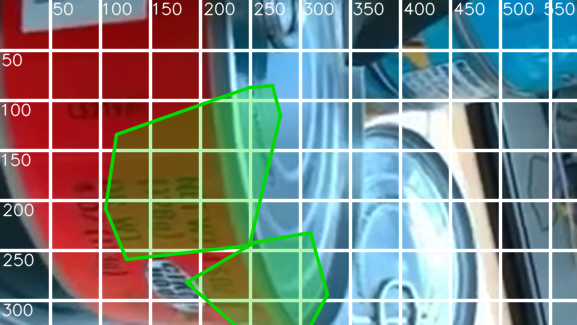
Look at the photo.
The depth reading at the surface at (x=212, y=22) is 7.8 centimeters.
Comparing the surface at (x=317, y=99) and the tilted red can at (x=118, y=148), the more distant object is the surface at (x=317, y=99).
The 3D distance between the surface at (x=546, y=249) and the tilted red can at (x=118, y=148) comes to 317.3 centimeters.
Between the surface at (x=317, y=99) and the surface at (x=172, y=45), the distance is 4.6 centimeters.
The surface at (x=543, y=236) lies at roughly 302.5 centimeters from the camera.
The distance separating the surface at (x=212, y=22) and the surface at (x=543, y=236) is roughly 316.3 centimeters.
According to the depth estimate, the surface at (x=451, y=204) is 23.4 centimeters from the camera.
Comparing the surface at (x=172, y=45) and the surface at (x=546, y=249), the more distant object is the surface at (x=546, y=249).
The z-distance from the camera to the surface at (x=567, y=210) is 328.6 centimeters.
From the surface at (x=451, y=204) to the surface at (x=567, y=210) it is 330.3 centimeters.
